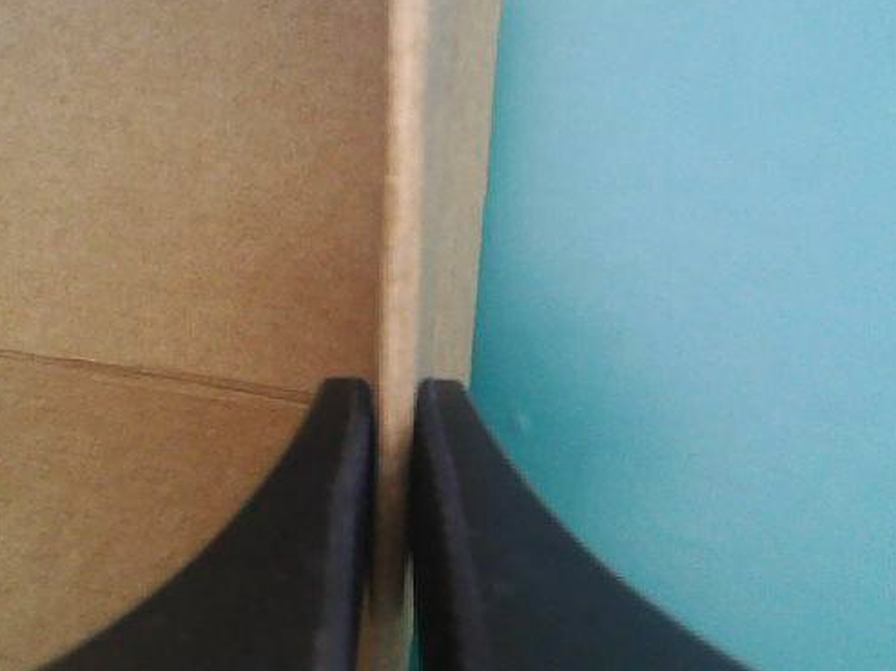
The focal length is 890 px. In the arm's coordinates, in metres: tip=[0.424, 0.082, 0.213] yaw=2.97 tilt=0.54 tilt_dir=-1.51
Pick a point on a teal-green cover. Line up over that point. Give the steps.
Teal-green cover: at (711, 176)
Going straight down, the gripper lands at: (447, 398)
Offset right in the picture ~ 0.072 m
Offset up in the picture ~ 0.062 m
Picture right, in the arm's axes = (cos(yaw), sin(yaw)) = (cos(2.97), sin(2.97)) = (-0.985, 0.171)
Picture up, in the arm's axes = (-sin(yaw), cos(yaw)) = (-0.171, -0.985)
Move = offset right * picture right + offset up * picture up = 0.072 * (-0.985, 0.171) + 0.062 * (-0.171, -0.985) = (-0.082, -0.049) m
Target = tip + move = (0.424, 0.082) + (-0.082, -0.049) = (0.342, 0.033) m
Distance to move = sqrt((-0.082)**2 + (-0.049)**2) = 0.096 m
Lined up already (within 0.02 m)? 0.096 >= 0.02, so no
